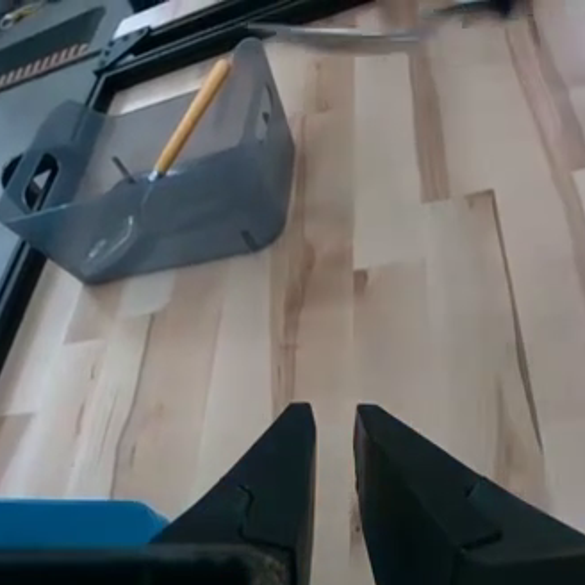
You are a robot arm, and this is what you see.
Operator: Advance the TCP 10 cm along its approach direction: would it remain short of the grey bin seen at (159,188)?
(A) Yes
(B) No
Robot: A
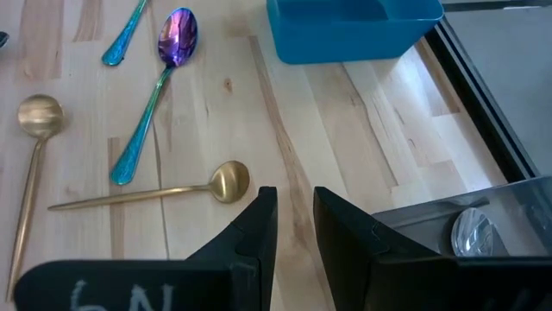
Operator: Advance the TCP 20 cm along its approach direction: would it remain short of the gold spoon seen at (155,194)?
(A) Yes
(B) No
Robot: B
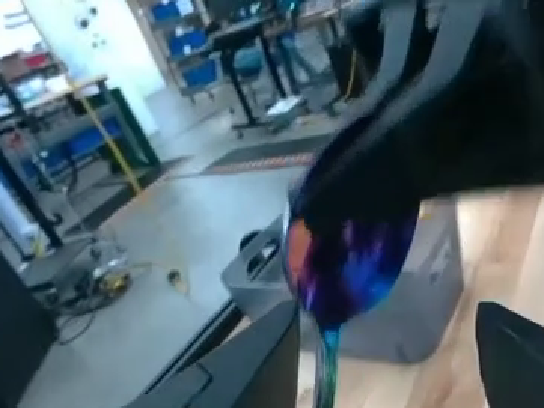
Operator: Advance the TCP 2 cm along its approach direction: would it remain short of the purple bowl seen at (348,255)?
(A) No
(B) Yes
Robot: B
